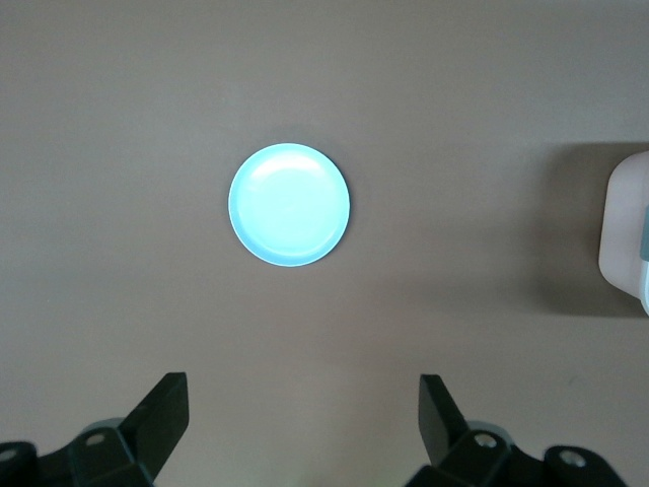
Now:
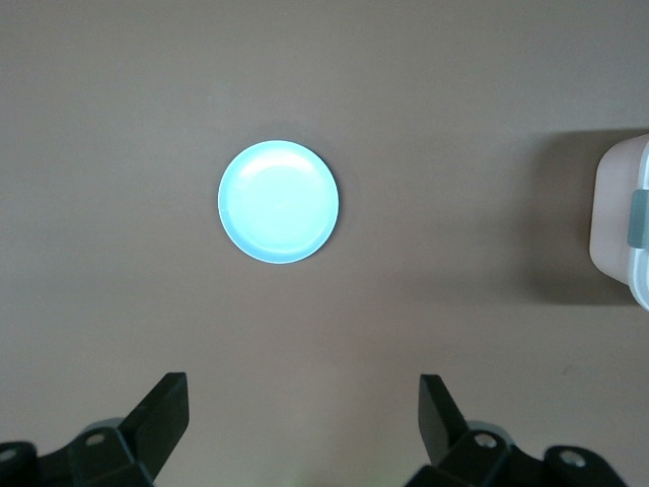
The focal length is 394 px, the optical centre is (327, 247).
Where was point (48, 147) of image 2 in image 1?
[58, 143]
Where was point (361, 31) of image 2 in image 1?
[377, 37]
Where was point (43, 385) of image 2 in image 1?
[44, 382]
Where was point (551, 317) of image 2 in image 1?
[558, 327]
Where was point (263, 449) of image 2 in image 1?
[265, 453]
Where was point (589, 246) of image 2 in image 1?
[599, 257]
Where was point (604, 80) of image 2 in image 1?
[618, 93]
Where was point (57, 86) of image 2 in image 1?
[70, 82]
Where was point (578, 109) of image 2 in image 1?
[591, 120]
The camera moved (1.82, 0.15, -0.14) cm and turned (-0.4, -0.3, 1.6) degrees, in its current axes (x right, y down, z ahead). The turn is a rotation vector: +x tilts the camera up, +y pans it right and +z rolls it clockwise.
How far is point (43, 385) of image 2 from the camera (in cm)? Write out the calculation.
Same point in image 1: (44, 382)
Lens distortion: small
With the camera's turn undone = (44, 382) rotated by (0.4, 0.3, -1.6) degrees = (52, 386)
Shift in x = 52 - 43 = 9 px, too small to triangulate
Depth ≈ 71.1 cm
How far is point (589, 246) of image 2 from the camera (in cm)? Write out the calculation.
Same point in image 1: (599, 257)
Lens distortion: small
With the camera's turn undone = (599, 257) rotated by (0.4, 0.3, -1.6) degrees = (602, 247)
Shift in x = 602 - 589 = 13 px
Pixels from centre = 602 - 327 = 275 px
Depth = (focal length × move right - pixels from centre × move ahead) / shift = (394 × 1.82 - 275 × (-0.14)) / 13 = (717.08 - (-38.5)) / 13 = 755.58 / 13 = 58.1 cm
